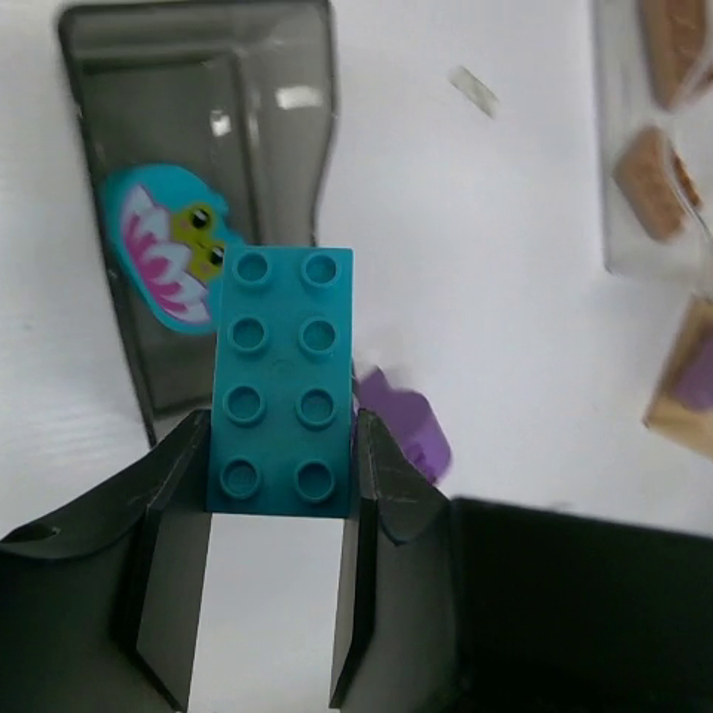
A gripper closing on the long cyan lego at 284,372 needs an opening of about 3 cm.
Between the smoky dark grey container at 299,89 and the long cyan lego at 284,372, the greater distance from the camera belongs to the smoky dark grey container.
End to end, the long cyan lego at 284,372 spans about 6 cm.
